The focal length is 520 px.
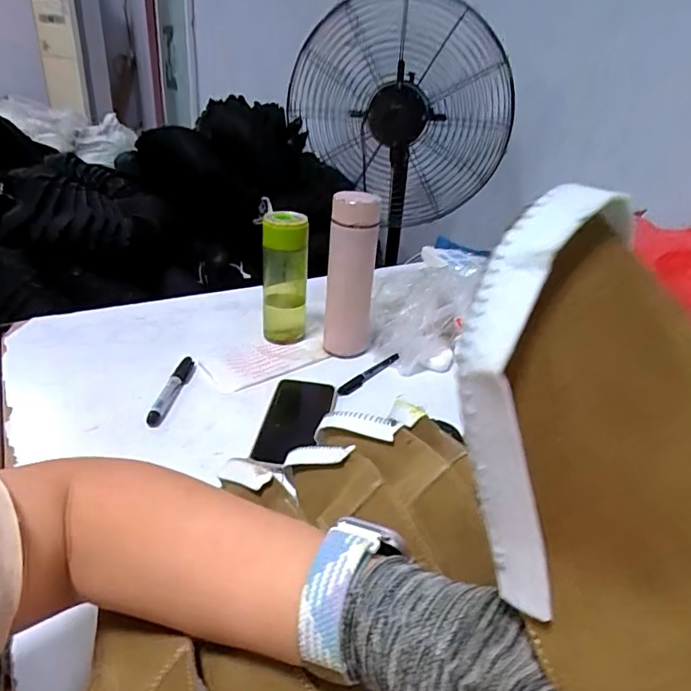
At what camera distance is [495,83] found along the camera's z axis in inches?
53.95

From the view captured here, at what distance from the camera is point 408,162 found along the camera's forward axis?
1.487 m

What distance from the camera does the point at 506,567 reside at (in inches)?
7.05

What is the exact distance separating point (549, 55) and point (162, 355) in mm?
1210

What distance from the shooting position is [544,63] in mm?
1322

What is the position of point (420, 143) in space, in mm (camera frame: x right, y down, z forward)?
(211, -571, 1475)

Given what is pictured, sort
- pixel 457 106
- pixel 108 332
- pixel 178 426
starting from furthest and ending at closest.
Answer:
pixel 457 106 → pixel 108 332 → pixel 178 426

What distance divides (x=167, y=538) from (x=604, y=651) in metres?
0.196

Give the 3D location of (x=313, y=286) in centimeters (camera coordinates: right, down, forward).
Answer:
(-6.2, -11.4, 100.5)

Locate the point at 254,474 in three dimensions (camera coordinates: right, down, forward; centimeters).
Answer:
(-6.8, 9.6, 39.0)

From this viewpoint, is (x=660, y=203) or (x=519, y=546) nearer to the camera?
(x=519, y=546)

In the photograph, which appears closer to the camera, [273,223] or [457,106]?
[273,223]

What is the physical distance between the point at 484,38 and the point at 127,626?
4.441 ft

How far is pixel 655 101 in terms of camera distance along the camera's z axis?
55.45 inches

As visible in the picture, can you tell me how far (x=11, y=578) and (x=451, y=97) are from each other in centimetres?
143.3

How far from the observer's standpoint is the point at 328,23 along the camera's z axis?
143.0 centimetres

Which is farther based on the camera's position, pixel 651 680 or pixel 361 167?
pixel 361 167

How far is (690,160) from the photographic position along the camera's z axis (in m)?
1.508

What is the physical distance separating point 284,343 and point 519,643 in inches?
25.79

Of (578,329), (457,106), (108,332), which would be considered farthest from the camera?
(457,106)

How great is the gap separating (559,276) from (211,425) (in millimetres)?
533

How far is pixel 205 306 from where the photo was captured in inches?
36.02

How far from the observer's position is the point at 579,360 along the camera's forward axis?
0.517 ft
